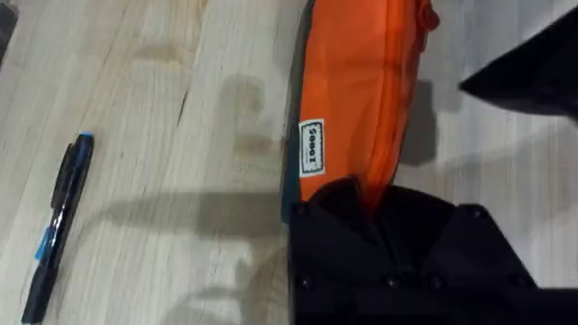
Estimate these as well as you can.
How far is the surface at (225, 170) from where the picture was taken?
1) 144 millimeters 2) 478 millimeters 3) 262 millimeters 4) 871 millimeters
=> 3) 262 millimeters
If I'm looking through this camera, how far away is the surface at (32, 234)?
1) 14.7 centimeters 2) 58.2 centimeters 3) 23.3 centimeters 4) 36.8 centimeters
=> 3) 23.3 centimeters
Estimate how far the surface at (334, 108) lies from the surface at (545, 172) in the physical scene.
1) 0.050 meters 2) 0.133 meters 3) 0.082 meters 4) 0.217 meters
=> 4) 0.217 meters
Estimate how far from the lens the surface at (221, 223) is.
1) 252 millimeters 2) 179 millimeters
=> 1) 252 millimeters
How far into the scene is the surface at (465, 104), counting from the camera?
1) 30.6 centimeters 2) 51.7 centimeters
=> 1) 30.6 centimeters
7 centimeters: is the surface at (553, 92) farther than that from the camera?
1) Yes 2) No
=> 1) Yes
